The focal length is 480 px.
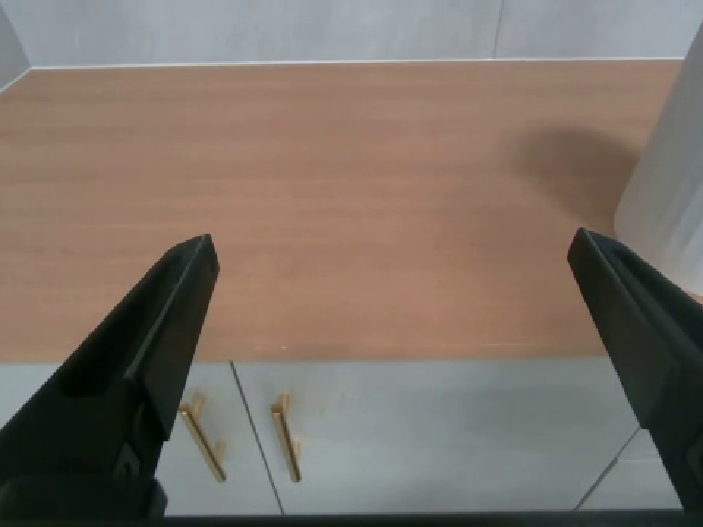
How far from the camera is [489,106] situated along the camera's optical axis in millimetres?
679

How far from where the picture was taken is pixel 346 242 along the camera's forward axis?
46.5cm

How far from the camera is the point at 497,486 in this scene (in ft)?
2.04

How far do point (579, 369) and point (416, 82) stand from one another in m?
0.52

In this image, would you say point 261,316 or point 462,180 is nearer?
point 261,316

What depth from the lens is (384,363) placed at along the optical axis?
1.223ft

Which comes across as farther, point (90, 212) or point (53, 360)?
point (90, 212)

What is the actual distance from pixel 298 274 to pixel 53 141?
427 millimetres

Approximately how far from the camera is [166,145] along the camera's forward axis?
0.61 meters

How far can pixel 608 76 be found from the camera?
0.76 metres

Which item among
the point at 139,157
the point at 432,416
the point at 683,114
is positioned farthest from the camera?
the point at 139,157

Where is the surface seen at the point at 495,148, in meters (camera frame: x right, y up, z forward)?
(0.181, 0.145, 0.590)

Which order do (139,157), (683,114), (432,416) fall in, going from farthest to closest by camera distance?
(139,157)
(432,416)
(683,114)

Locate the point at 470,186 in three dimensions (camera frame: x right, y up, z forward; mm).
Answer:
(134, 87, 530)

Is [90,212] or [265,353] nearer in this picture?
[265,353]

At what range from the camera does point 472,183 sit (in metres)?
0.54

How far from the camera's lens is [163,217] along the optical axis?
498mm

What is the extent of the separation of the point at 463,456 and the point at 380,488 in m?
0.14

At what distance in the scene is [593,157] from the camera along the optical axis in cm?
57.3

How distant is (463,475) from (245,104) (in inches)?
23.15

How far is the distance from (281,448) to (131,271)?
0.732 feet

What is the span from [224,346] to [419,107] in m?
0.46

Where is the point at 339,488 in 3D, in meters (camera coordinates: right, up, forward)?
(-0.017, -0.295, 0.612)
